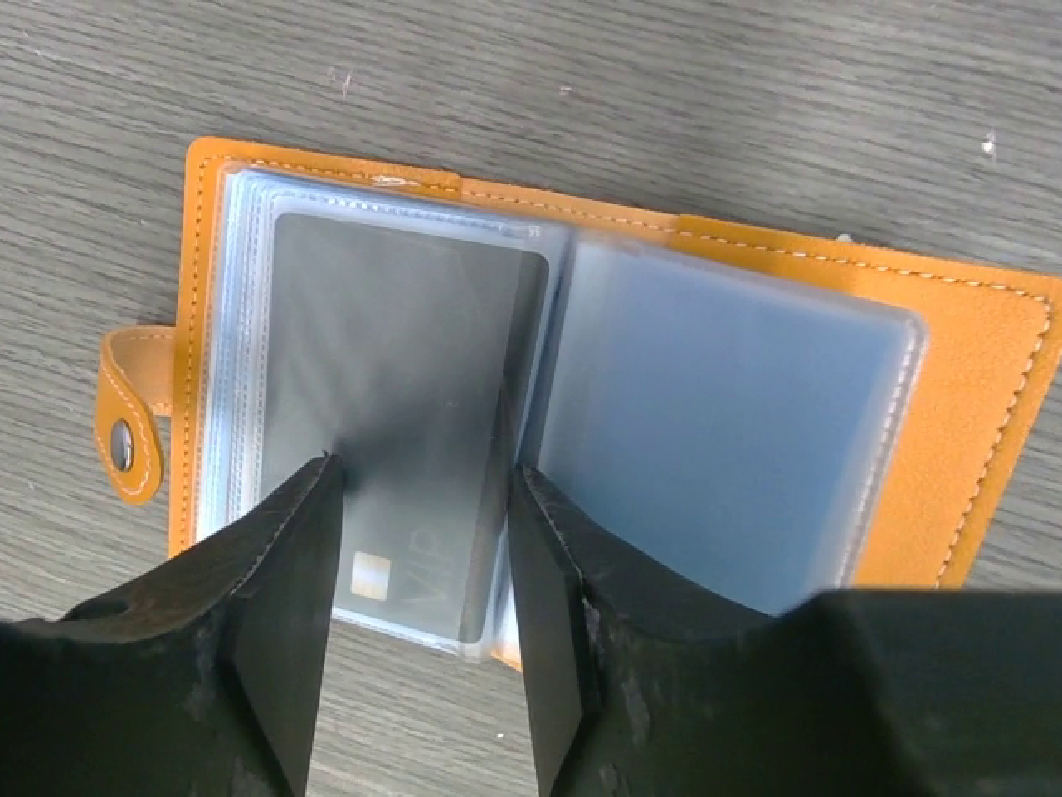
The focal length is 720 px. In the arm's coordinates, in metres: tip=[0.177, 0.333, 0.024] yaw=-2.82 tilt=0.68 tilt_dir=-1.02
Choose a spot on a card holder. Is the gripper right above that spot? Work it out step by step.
Card holder: pixel (999, 314)
Going straight down, the gripper lands at: (426, 470)
Error right in the image: about 0.110 m
Error up in the image: about 0.035 m
Image right, in the arm's axes = (cos(yaw), sin(yaw)) = (cos(-2.82), sin(-2.82)) = (-0.949, -0.316)
Image up, in the arm's axes = (-sin(yaw), cos(yaw)) = (0.316, -0.949)
Move = error right * image right + error up * image up = 0.110 * (-0.949, -0.316) + 0.035 * (0.316, -0.949) = (-0.093, -0.068) m
Target = tip + move = (0.177, 0.333) + (-0.093, -0.068) = (0.084, 0.265) m
Length of the move = sqrt((-0.093)^2 + (-0.068)^2) = 0.115 m
Lined up (within 0.02 m)? 0.115 >= 0.02, so no
